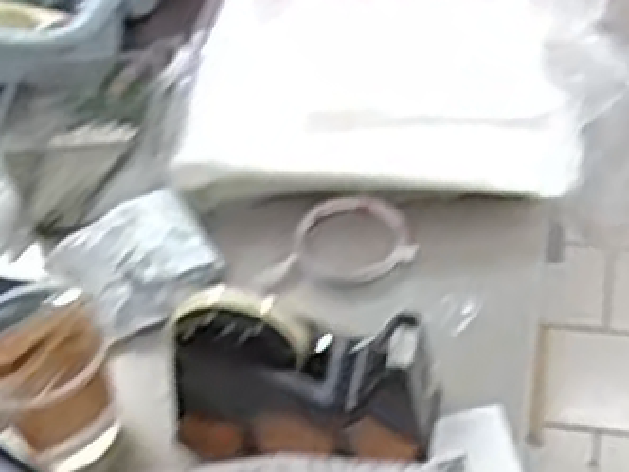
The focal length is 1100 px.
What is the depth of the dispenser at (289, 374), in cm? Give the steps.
Endpoints: (173, 370), (432, 374)
Actual span ≈ 15.9 cm
Apparent span = √((432 - 173)² + (374 - 370)²) = 259 px
Distance = focal length × actual span / apparent span = 1100 × 15.9 / 259 = 67.5 cm
